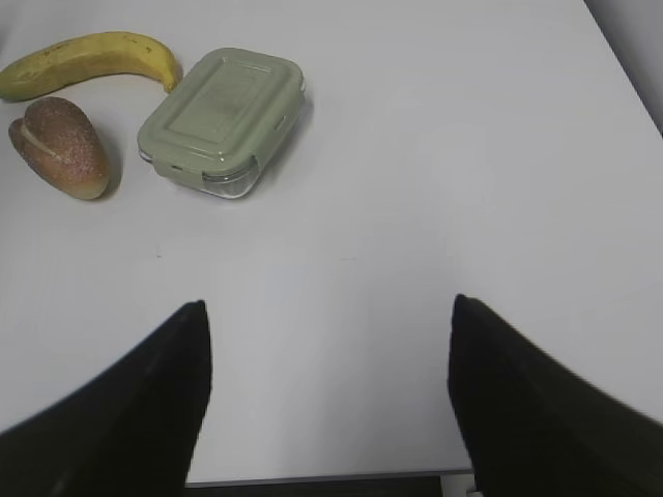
Input: Planning a pinch grasp on the bread: how wide is it? Answer in millimeters.
Output: approximately 59 mm
Input: Measure the straight-line distance from the banana at (88, 61) to the lunch box at (223, 118). Answer in millimeters.
Output: approximately 211 mm
Input: Measure longest side of the bread. Answer in millimeters.
Output: approximately 95 mm
Input: Is the breadth of the lunch box smaller than 250 mm? (yes/no)
Output: yes
Input: What's the distance from my viewpoint to the banana? Answer in millimeters.
Output: approximately 516 mm
Input: What's the depth of the bread in this frame? Answer in millimeters.
Output: approximately 406 mm
